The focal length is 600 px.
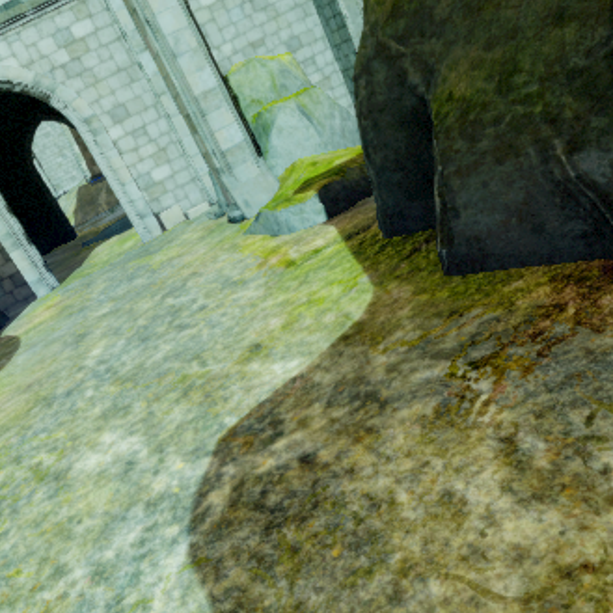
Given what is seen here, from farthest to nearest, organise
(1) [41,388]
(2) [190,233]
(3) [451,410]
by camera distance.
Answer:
(2) [190,233] → (1) [41,388] → (3) [451,410]

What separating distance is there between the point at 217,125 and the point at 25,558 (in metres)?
8.55

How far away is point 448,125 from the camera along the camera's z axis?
498 cm

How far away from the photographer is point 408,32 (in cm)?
565

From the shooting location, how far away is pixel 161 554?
3.59 metres

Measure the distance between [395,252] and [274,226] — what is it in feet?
10.8

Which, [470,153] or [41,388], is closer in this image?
[470,153]

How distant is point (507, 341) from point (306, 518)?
1.78 metres

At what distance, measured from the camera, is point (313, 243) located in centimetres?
809

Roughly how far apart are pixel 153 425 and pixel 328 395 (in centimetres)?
178

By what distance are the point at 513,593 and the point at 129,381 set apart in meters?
4.96

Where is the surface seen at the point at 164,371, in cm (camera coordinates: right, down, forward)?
(-152, 70, 629)

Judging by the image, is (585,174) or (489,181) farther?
(489,181)

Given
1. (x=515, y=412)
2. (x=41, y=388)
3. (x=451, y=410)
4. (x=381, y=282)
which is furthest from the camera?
(x=41, y=388)

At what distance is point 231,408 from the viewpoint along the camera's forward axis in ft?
16.0

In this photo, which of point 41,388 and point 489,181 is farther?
point 41,388

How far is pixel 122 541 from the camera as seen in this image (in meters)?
3.88

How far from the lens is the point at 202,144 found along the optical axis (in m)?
12.1

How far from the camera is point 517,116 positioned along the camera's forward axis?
14.8ft

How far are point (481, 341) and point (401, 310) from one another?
3.51 feet

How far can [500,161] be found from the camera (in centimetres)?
468

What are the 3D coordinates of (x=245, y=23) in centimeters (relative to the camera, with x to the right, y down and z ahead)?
(-168, -762, 1607)

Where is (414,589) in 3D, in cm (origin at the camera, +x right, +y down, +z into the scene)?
(47, 124, 262)
